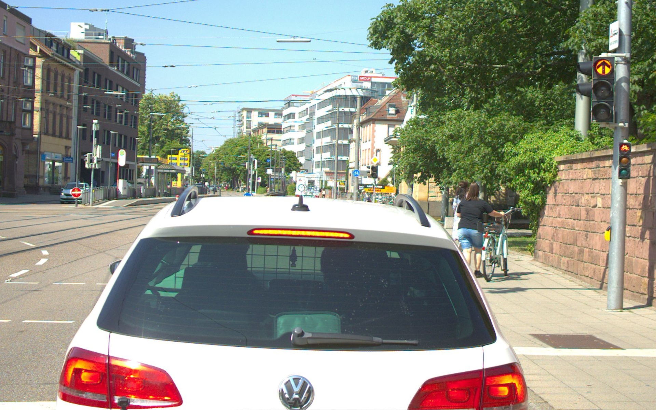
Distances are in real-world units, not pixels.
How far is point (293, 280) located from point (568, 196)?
58.5 feet

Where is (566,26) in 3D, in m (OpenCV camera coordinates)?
(5.36, -3.85, 26.05)

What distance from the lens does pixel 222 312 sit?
145 inches

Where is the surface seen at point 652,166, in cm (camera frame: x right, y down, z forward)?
(444, -46, 1592)

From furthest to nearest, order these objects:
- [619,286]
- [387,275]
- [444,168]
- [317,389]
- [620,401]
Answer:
[444,168], [619,286], [620,401], [387,275], [317,389]

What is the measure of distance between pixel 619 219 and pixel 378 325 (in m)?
14.3

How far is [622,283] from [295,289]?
37.4 ft

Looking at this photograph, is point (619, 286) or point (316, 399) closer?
point (316, 399)

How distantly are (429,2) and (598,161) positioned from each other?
8.35 metres

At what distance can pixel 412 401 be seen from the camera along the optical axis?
360cm

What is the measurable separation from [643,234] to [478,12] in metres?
9.67

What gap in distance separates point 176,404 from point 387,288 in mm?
773

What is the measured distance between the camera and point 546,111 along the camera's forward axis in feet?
134

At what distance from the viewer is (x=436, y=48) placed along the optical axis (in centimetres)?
2810

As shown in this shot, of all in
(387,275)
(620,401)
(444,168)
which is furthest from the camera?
(444,168)

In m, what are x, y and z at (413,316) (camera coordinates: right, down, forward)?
(0.28, 0.37, 3.79)

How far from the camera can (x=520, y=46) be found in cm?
2620

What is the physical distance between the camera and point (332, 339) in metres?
3.77

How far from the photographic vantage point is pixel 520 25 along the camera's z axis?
28225 millimetres

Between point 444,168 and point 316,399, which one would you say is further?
point 444,168

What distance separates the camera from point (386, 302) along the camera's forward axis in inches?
151

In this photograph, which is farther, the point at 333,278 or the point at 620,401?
the point at 620,401

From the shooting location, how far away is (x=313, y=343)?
3810mm
